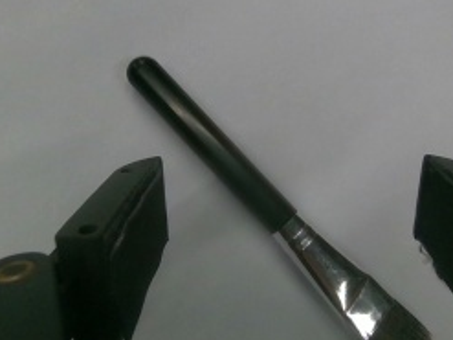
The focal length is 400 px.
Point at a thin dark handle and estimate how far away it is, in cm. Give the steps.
Pixel: (151, 79)
Endpoints: (133, 61), (285, 223)
Size in pixels = sqrt((285 - 133)^2 + (223 - 61)^2) = 222 px
True size ≈ 7.3 cm
Distance = focal length * true size / size in pixels = 400 * 7.3 / 222 = 13.2 cm
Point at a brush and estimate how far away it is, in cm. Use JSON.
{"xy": [395, 337], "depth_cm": 12.9}
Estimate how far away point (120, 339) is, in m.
0.069
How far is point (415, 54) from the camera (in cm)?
16.4
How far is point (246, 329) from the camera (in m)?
0.132
